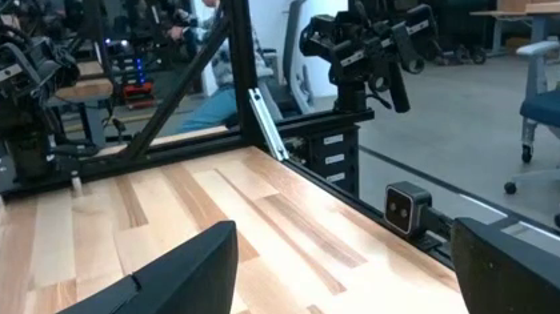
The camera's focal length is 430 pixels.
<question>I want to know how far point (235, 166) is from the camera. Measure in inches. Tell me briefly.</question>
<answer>Its depth is about 29.2 inches.</answer>
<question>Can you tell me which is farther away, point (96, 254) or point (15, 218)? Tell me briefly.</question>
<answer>Point (15, 218) is the farther one.</answer>
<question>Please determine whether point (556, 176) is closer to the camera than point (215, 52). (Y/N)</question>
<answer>N.</answer>
